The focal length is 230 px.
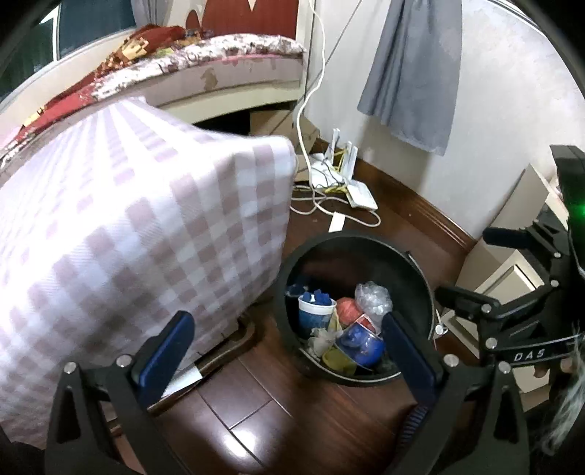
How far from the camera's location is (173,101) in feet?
1.671

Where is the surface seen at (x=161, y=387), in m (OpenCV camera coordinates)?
(-0.053, 0.059, 0.072)

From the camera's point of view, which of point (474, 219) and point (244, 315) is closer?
point (244, 315)

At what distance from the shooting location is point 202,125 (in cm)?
76.2

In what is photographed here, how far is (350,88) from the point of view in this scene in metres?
0.691

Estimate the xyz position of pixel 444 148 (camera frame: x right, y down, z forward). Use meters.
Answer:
(0.431, -0.274, 0.446)

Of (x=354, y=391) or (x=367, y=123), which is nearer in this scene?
(x=354, y=391)

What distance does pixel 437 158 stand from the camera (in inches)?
23.62

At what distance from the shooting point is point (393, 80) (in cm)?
44.1

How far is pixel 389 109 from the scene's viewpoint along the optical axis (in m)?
0.515

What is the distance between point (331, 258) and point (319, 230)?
31.5 centimetres

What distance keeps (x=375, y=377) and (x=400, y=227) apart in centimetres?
63.7

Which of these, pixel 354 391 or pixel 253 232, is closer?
pixel 253 232

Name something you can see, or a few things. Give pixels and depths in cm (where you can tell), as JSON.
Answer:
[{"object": "pink checked cloth", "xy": [139, 234], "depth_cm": 10.7}, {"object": "grey cloth", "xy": [413, 73]}, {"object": "round black trash bin", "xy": [399, 277], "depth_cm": 35.6}, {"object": "upright blue-and-white cup", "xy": [314, 311], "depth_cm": 38.5}, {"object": "crumpled clear plastic wrap", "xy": [372, 296]}]

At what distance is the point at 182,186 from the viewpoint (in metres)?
0.115

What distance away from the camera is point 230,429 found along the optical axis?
0.339 meters

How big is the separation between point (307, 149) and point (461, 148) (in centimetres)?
57.1

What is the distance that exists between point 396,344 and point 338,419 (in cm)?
42.0
